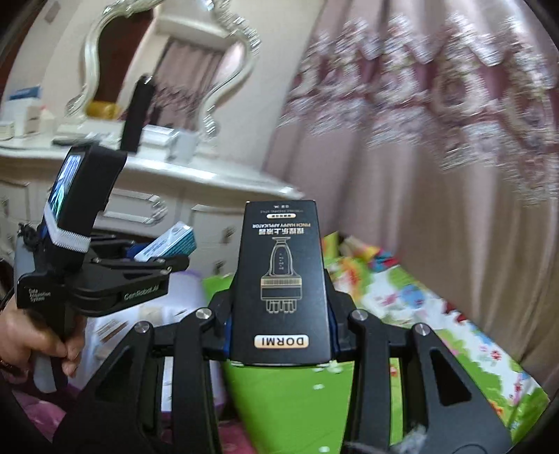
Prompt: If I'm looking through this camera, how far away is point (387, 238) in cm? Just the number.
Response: 71.2

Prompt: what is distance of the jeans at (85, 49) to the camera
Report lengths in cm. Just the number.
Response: Not visible

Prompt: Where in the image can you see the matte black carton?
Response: (281, 279)

